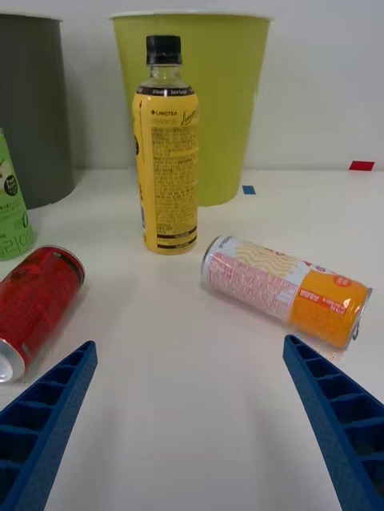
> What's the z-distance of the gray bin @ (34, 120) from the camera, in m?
0.404 metres
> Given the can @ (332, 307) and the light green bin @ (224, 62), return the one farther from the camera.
the light green bin
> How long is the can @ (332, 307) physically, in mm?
131 millimetres
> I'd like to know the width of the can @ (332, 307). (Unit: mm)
51 millimetres
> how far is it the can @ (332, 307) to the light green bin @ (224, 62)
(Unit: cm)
29.5 centimetres
